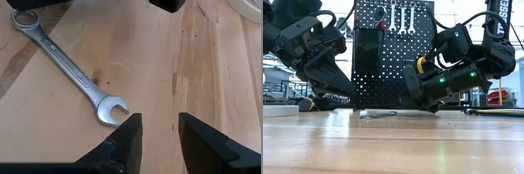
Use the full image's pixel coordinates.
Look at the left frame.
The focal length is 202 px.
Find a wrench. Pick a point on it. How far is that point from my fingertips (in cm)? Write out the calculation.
Where the fingertips would meet: pixel (160, 123), depth ≈ 11.0 cm
Wrench: pixel (68, 71), depth ≈ 15.5 cm
Ahead = object depth - fingertip depth = 15.5 - 11.0 = 4.5 cm
Right of the fingertips ≈ -6.7 cm
Down from the fingertips ≈ -3.2 cm
Straight-line distance = √(ahead² + right² + down²) = √(4.5² + (-6.7)² + (-3.2)²) = 8.7 cm
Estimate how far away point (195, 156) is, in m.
0.081
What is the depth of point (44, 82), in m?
0.145
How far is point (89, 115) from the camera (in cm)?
14.5
